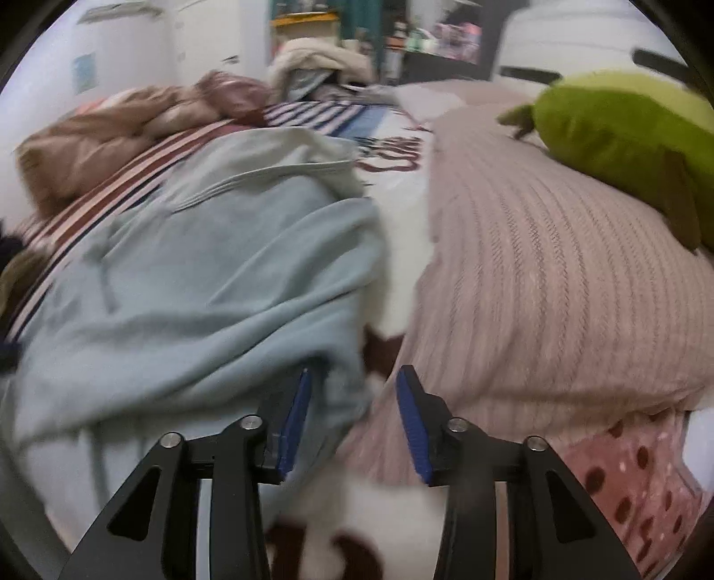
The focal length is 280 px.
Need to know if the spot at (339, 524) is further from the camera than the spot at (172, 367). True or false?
False.
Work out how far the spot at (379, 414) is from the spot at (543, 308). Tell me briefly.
9.7 cm or so.
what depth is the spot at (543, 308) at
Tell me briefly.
Roughly 10.9 cm.
